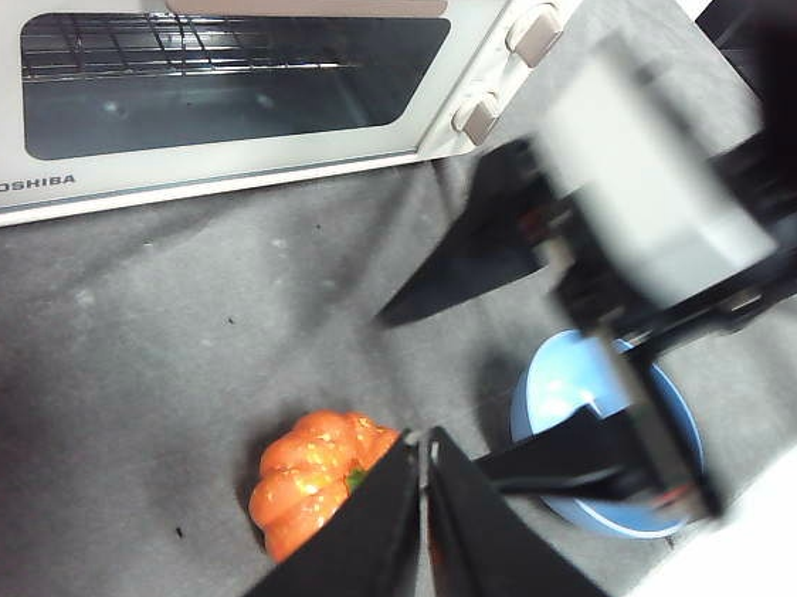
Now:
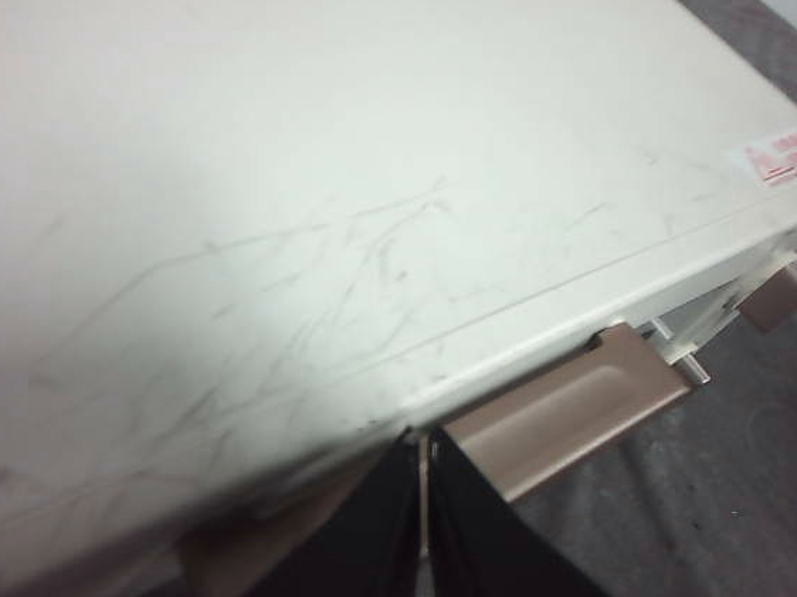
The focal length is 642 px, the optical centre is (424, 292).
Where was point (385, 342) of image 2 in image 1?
out of view
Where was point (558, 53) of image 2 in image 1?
out of view
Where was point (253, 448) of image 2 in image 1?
out of view
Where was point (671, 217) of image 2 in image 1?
out of view
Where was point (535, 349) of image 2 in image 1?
out of view
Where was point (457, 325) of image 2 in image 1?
out of view
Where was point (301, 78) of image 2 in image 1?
out of view
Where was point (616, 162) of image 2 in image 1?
out of view
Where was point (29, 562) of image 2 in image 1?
out of view
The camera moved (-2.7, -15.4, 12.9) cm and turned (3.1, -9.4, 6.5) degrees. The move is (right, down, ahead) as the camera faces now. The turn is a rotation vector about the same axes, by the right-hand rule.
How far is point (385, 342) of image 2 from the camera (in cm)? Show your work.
Match in image 1: out of view, so can't triangulate
Depth ≈ 15.4 cm
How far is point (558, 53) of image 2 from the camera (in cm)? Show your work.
Match in image 1: out of view, so can't triangulate
Depth ≈ 25.1 cm
